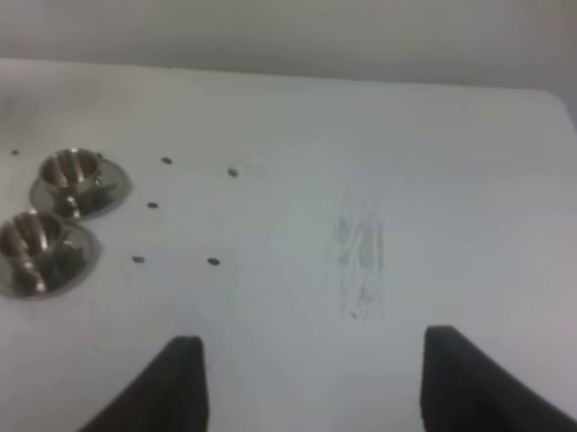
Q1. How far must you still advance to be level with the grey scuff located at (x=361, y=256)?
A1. 37.6 centimeters

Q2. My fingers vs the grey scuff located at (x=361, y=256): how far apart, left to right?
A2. right by 6.9 centimeters

